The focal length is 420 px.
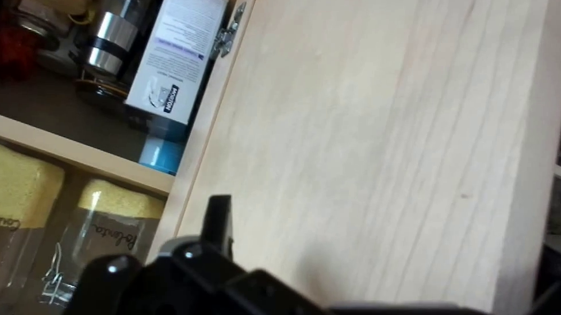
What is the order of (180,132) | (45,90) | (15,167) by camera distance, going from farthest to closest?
1. (45,90)
2. (180,132)
3. (15,167)

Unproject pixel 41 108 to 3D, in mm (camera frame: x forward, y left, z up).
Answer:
(629, 359, 73)

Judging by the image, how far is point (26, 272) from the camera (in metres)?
0.462

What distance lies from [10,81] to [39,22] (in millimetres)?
137

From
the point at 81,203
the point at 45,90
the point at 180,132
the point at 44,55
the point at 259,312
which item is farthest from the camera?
the point at 45,90

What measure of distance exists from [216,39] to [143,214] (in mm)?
216

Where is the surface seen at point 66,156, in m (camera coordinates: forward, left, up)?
(0.423, 0.217, 0.001)

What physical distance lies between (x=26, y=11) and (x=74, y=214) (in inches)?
10.50

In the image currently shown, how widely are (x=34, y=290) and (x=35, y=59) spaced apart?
31.5cm

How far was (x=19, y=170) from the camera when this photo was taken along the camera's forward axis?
1.415 feet

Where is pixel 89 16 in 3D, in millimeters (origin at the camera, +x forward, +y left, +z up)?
(521, 234, 174)

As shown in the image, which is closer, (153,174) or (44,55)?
(153,174)

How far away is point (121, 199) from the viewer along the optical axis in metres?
0.478

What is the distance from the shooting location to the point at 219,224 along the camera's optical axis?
0.429 ft

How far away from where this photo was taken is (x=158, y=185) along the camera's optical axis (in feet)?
1.488

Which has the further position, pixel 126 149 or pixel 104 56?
pixel 126 149

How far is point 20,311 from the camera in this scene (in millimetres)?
481

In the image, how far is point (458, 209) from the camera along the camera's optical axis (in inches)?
4.73

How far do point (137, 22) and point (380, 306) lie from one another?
0.465 metres

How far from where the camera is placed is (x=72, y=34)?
579 millimetres

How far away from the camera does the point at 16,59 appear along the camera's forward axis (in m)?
0.562

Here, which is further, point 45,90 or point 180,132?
point 45,90

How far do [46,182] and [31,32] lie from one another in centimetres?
22.1
